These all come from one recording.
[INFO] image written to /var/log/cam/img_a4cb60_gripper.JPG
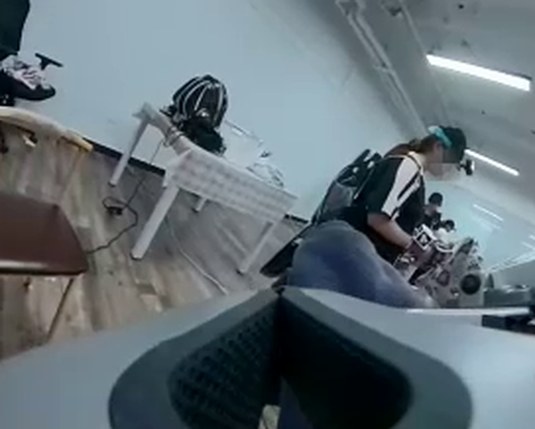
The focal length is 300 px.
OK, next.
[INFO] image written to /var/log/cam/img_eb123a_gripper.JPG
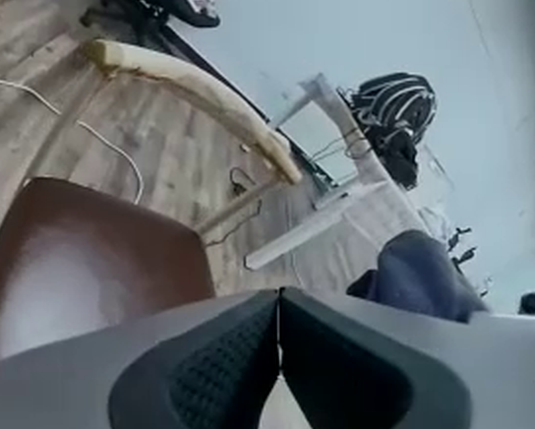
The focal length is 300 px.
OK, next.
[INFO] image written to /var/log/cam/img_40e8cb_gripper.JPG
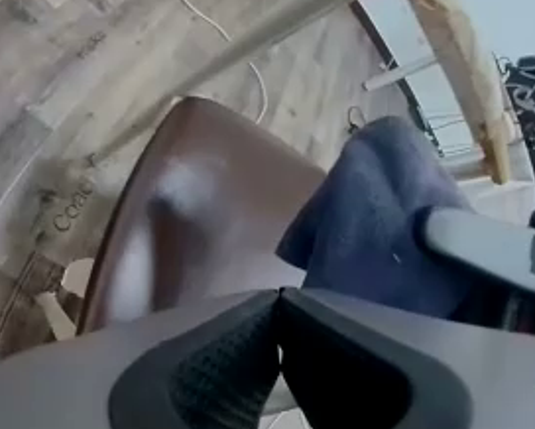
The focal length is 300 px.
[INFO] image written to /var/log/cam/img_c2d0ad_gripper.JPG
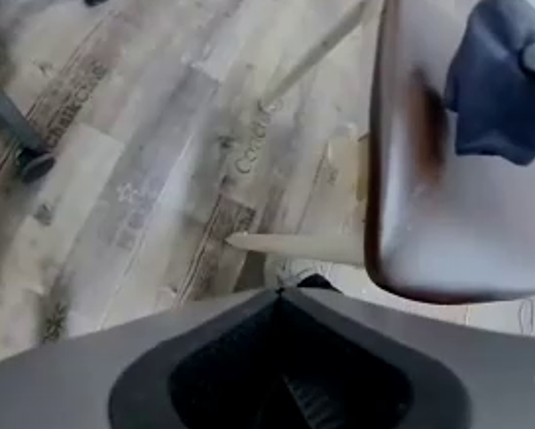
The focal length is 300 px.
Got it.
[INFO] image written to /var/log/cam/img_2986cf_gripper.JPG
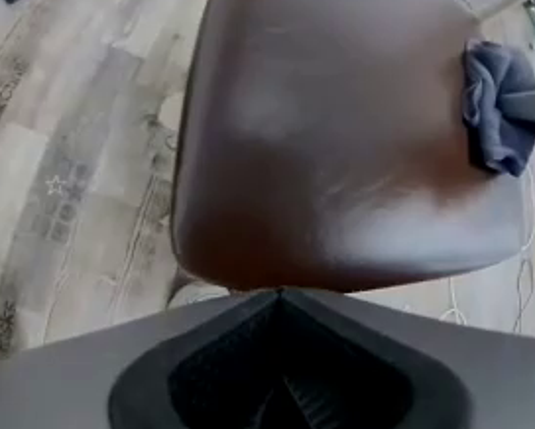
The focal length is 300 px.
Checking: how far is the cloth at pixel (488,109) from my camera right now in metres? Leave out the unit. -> 0.25
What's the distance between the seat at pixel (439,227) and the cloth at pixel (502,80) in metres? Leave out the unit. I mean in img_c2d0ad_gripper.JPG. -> 0.13
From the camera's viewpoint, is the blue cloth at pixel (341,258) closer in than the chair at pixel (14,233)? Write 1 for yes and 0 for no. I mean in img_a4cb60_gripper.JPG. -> 1
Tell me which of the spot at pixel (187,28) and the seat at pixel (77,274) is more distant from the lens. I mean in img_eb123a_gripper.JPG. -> spot at pixel (187,28)
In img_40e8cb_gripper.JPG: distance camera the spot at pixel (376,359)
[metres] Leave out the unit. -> 0.07
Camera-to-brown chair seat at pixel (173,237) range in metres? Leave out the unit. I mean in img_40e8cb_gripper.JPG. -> 0.28
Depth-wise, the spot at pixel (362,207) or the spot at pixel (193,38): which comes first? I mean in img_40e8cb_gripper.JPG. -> spot at pixel (362,207)
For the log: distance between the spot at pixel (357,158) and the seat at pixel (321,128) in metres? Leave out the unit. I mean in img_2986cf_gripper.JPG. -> 0.03
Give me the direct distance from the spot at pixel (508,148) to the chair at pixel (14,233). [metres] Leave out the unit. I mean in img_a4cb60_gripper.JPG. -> 7.31
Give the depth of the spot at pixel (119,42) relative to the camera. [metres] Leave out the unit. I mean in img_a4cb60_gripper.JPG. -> 2.19
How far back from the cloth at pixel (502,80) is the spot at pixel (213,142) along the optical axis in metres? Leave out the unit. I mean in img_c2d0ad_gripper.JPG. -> 0.41
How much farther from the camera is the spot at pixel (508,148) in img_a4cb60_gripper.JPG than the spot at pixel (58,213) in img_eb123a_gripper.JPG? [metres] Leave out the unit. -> 4.66
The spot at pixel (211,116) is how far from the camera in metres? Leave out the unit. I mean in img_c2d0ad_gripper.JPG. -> 0.59
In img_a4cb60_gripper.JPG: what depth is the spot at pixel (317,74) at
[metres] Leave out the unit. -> 3.60
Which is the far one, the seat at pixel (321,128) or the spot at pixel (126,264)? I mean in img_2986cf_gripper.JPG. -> spot at pixel (126,264)
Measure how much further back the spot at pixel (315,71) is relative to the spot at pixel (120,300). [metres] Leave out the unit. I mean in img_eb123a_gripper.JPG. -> 1.79
